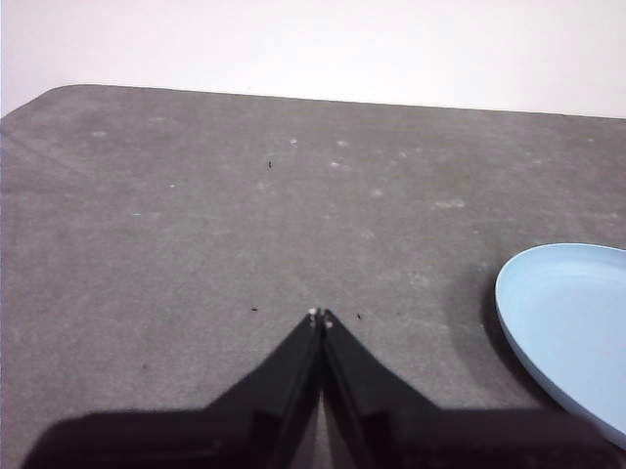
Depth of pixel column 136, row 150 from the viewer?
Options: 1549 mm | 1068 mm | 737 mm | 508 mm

508 mm

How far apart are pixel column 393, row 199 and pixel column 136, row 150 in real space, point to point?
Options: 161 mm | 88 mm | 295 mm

295 mm

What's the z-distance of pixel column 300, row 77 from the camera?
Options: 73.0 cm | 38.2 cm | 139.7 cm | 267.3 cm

73.0 cm

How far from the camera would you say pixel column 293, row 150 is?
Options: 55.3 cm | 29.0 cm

55.3 cm

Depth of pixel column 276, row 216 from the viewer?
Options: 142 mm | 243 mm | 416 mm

416 mm

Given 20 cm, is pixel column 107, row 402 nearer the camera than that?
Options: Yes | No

No

